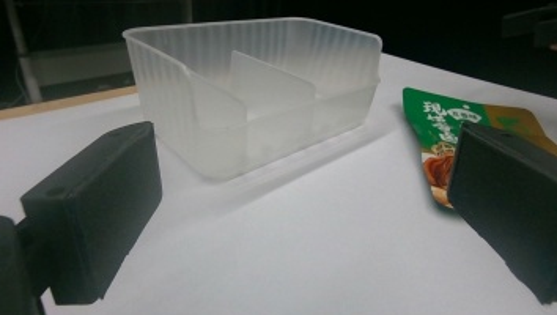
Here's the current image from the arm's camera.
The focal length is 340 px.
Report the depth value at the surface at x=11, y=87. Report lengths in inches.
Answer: About 59.2 inches from the camera.
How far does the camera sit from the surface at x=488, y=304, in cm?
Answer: The surface at x=488, y=304 sits about 19.4 centimetres away.
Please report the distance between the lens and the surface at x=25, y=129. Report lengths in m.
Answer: Its depth is about 0.326 metres.
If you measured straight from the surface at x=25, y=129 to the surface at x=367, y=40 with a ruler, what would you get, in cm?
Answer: That's roughly 35.5 centimetres.
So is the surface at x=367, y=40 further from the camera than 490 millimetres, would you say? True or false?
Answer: false
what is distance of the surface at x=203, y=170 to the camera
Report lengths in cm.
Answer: It's 27.4 centimetres away.
